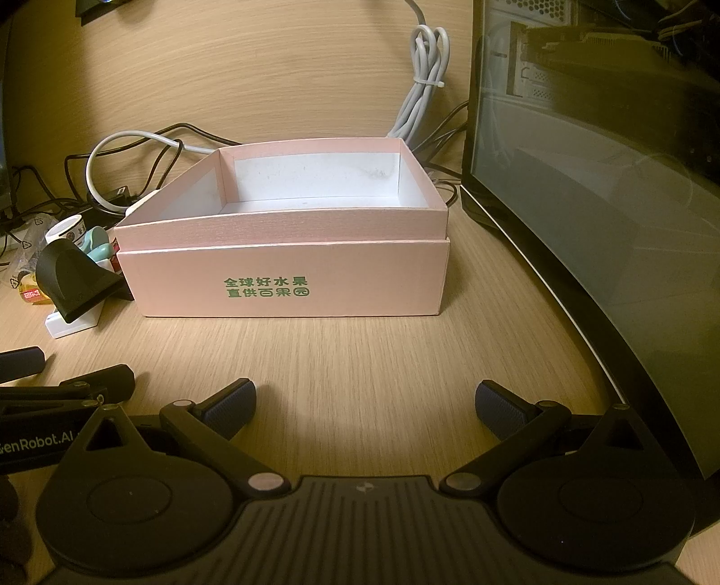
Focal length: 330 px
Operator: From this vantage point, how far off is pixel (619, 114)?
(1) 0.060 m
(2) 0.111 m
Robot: 2
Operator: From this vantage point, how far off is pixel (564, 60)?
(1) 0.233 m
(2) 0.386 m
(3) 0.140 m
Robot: 3
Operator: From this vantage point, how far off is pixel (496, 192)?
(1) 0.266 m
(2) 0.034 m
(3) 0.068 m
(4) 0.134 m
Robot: 1
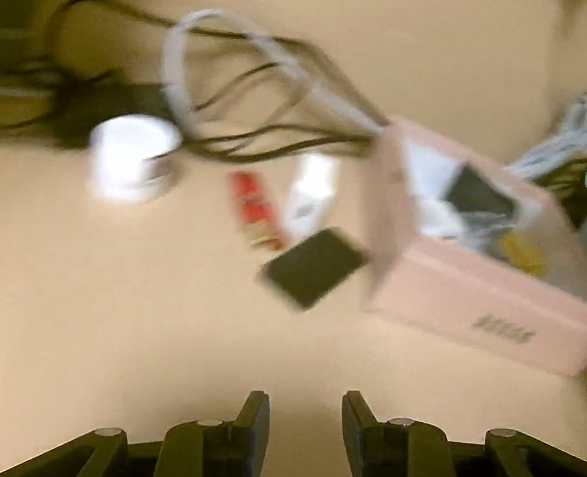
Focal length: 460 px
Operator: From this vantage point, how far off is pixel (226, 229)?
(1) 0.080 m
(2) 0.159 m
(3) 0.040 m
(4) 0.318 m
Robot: 4
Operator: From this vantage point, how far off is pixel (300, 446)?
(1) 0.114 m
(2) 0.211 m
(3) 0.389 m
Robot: 2
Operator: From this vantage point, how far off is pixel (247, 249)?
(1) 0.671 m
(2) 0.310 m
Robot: 2
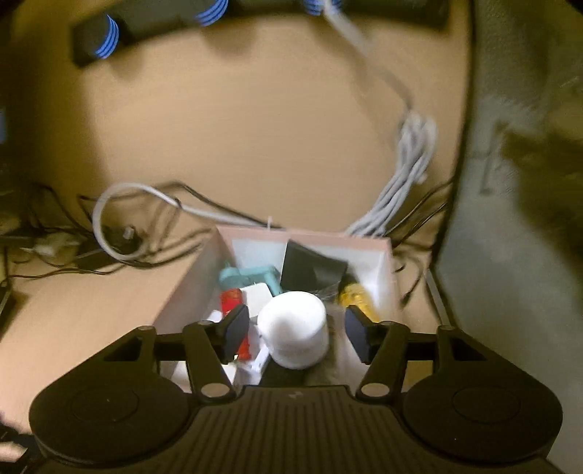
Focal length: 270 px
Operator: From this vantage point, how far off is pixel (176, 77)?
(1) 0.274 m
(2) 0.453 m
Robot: 1
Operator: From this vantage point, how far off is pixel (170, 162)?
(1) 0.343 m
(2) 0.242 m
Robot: 1
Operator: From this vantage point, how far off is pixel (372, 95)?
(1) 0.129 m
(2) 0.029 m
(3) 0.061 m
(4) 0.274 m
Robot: 4
